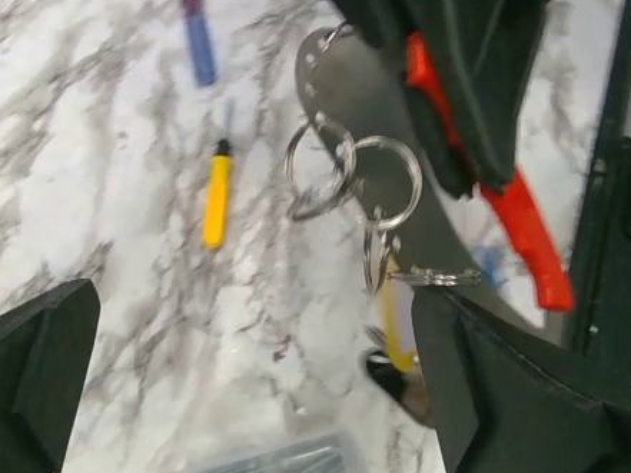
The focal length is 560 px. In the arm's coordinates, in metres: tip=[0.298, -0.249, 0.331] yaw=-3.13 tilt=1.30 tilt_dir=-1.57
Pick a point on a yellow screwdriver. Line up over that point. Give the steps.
Yellow screwdriver: pixel (219, 195)
Spot straight below the gripper: (255, 416)
Error right in the image ≈ -0.034 m
Error up in the image ≈ 0.179 m
Image right, in the arm's axes = (cos(yaw), sin(yaw)) = (cos(-3.13), sin(-3.13)) = (-1.000, -0.012)
Image up, in the arm's axes = (-sin(yaw), cos(yaw)) = (0.012, -1.000)
Move = error right × image right + error up × image up = -0.034 × (-1.000, -0.012) + 0.179 × (0.012, -1.000) = (0.036, -0.179) m
Goal = tip + move = (0.298, -0.249) + (0.036, -0.179) = (0.334, -0.428) m
Distance to move = √(0.036² + (-0.179)²) = 0.183 m
Lined up before moving (within 0.02 m)? 0.183 ≥ 0.02, so no
